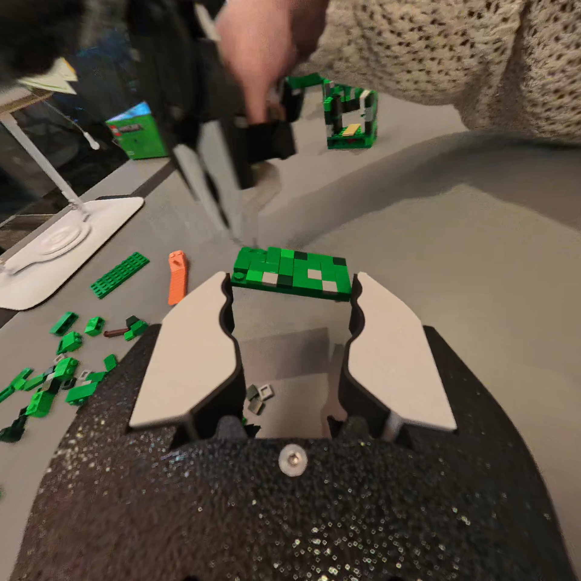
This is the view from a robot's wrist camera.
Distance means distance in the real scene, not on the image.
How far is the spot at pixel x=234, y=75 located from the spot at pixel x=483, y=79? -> roughly 18.9 cm
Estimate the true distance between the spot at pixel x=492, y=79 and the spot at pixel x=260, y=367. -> Roughly 28.0 cm in a straight line.
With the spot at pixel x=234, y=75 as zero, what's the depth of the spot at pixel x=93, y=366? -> Looks like 6.1 cm.
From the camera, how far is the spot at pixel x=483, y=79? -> Depth: 18.8 cm.
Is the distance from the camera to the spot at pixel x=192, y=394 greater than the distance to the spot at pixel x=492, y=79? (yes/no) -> no
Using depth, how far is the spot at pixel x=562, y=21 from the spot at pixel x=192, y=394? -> Close to 30.2 cm.
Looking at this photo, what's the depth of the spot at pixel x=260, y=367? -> Roughly 17.5 cm.
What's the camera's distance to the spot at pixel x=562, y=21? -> 15.9 cm.
